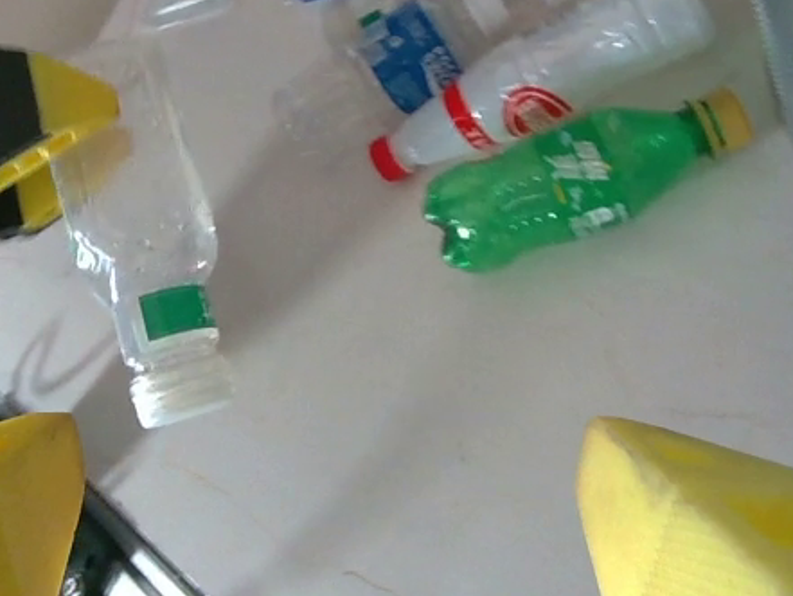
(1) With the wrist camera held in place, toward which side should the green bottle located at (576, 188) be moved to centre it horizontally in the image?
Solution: left
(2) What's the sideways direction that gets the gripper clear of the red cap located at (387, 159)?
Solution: left
